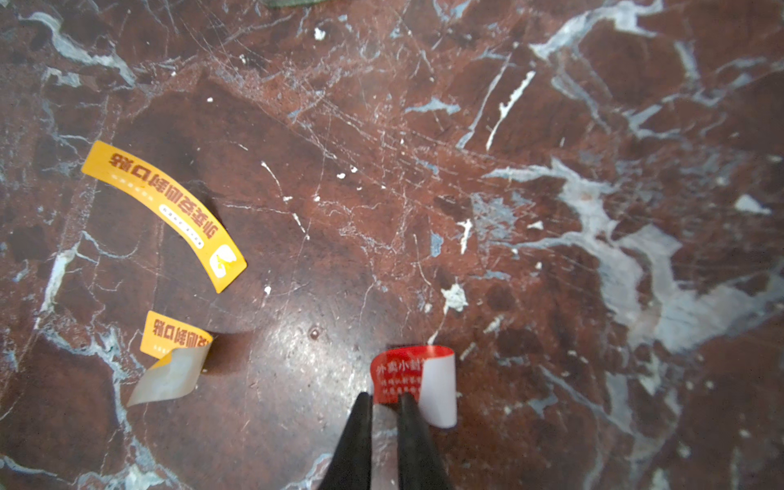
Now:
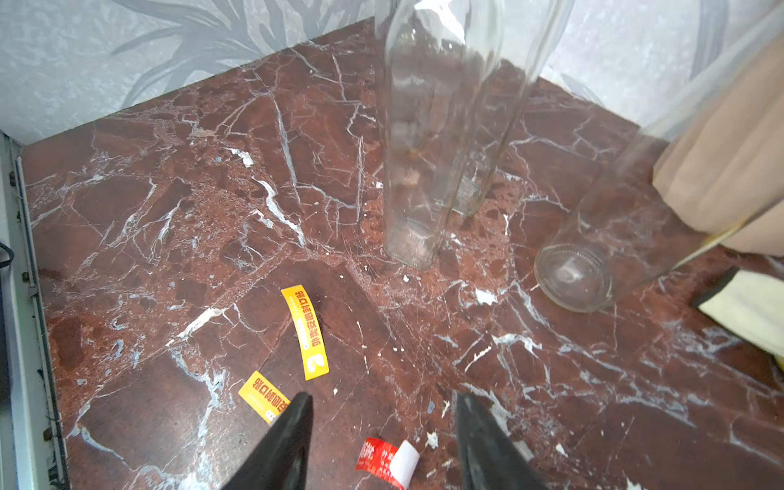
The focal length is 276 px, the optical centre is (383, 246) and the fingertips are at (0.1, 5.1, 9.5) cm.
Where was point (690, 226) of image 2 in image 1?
out of view
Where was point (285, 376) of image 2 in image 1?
[189, 300]
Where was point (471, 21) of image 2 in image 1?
out of view
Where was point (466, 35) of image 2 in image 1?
out of view
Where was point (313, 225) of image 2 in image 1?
[134, 38]
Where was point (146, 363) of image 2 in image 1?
[26, 359]
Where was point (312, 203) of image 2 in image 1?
out of view
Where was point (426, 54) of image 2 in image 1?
out of view
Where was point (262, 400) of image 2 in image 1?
[173, 346]
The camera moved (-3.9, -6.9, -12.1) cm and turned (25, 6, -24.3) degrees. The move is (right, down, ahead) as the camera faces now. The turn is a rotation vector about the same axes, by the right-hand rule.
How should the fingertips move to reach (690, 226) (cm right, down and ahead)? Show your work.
Match in image 1: out of view, so can't triangulate
Estimated depth ≈ 16.3 cm
Right of the camera ≈ 18.3 cm
Down from the camera ≈ -1.1 cm
From the fingertips = (right, down, depth) - fingertips = (18.3, -1.1, 16.3) - (0.1, 5.1, 9.5) = (18.2, -6.2, 6.8) cm
Between the fingers? no
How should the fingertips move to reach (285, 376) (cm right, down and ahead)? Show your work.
Match in image 1: (189, 300)
Lens distortion: small
With the camera's turn undone = (189, 300) rotated by (-25, -6, 24.3) degrees = (77, 332)
Parallax in x = 77 - 285 = -208 px
Pixels from centre = 77 - 383 = -306 px
Depth = (focal length × move right - pixels from centre × move ahead) / parallax = (276 × (-3.9) - (-306) × (-12.1)) / (-208) = (-1076.4 - 3702.6) / (-208) = -4779 / (-208) = 23.0 cm
Right of the camera ≈ -8.2 cm
Down from the camera ≈ 10.1 cm
From the fingertips = (right, down, depth) - fingertips = (-8.2, 10.1, 23.0) - (0.1, 5.1, 9.5) = (-8.3, 5.0, 13.5) cm
Between the fingers? no
